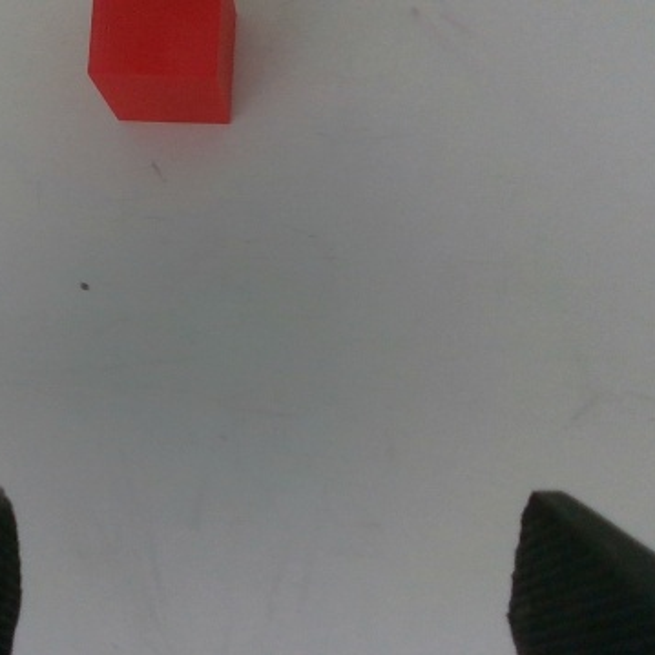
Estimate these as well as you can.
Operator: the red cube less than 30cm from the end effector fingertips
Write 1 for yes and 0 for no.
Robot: 1
